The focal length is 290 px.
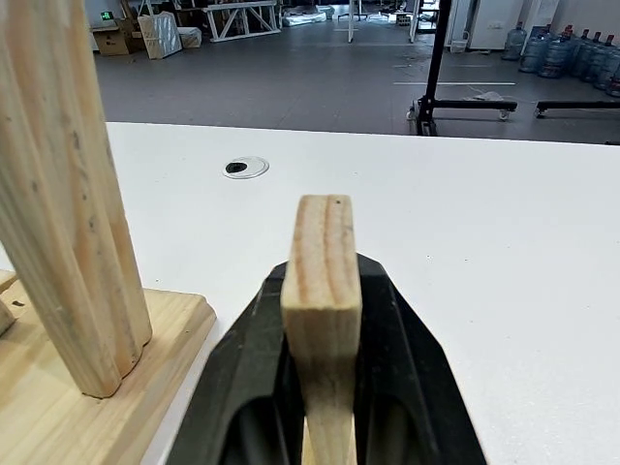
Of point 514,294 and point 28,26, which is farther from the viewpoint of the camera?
point 514,294

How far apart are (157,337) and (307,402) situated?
0.128 meters

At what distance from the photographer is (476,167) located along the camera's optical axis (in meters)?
0.324

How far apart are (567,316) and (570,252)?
0.067 m

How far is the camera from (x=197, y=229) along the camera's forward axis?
267 mm

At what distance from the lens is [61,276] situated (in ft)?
0.343

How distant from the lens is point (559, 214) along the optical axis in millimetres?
265

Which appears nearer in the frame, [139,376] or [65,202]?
[65,202]

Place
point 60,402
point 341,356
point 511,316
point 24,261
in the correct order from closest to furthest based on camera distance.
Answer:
point 341,356, point 24,261, point 60,402, point 511,316

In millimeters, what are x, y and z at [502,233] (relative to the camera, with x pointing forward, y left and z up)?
(250, -153, 11)

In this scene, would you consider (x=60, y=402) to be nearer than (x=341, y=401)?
No

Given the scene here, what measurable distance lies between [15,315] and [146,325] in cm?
9.3

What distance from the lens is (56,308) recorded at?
109mm

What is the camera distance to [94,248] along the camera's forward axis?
114mm

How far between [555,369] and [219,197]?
30.1 cm

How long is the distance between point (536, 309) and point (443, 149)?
223 mm

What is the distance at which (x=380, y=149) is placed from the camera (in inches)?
14.14

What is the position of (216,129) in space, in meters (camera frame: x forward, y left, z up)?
(0.419, 0.149, 0.168)

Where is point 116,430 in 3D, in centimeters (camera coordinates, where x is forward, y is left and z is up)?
(13.0, 9.1, -8.2)

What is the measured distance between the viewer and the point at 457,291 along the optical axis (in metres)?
0.210

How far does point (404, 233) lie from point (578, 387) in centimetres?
14.7

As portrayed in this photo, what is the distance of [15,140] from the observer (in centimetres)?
8.0

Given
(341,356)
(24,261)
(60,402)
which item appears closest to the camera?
(341,356)
